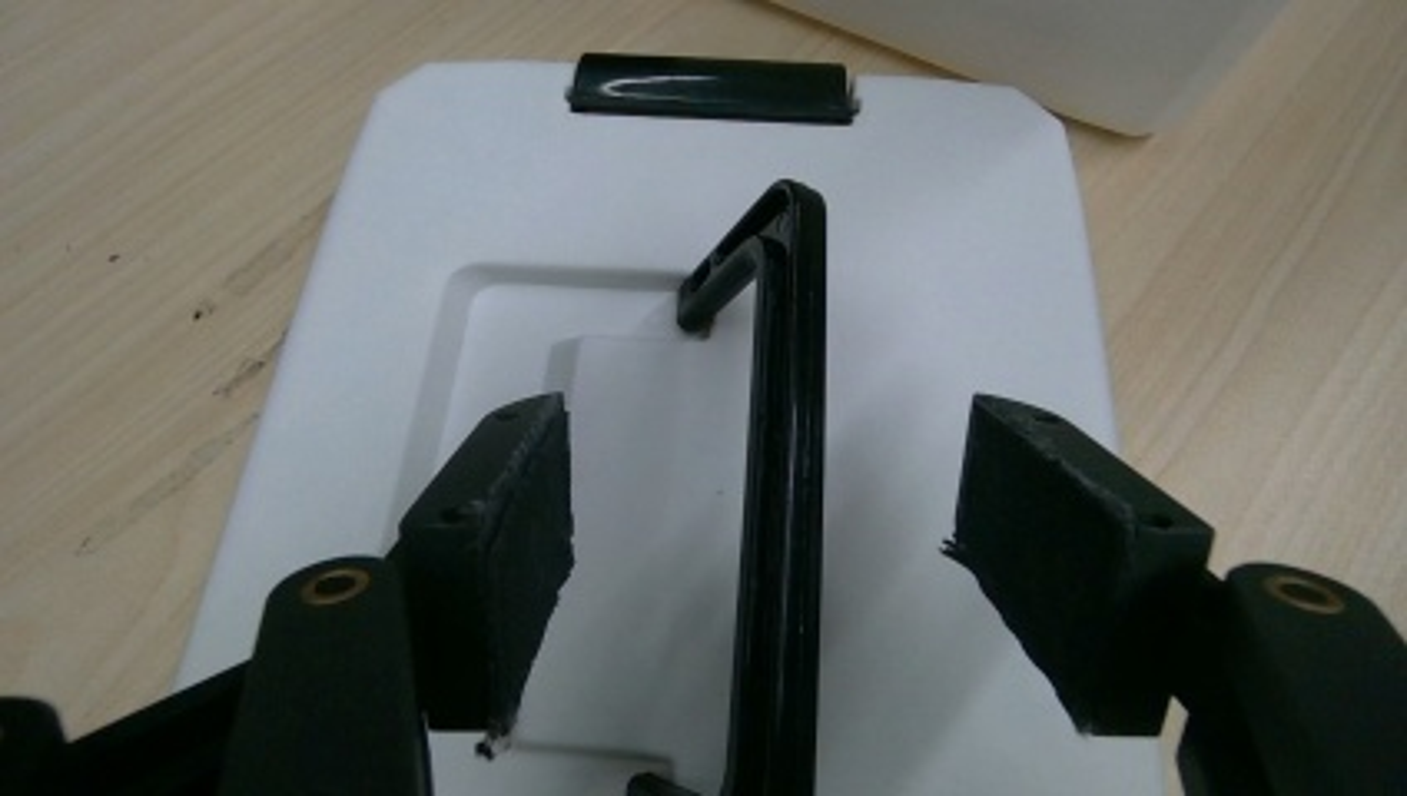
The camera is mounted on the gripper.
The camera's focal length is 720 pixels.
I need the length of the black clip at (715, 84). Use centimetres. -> ~6.9 centimetres
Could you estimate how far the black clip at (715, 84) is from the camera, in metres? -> ~0.175 metres
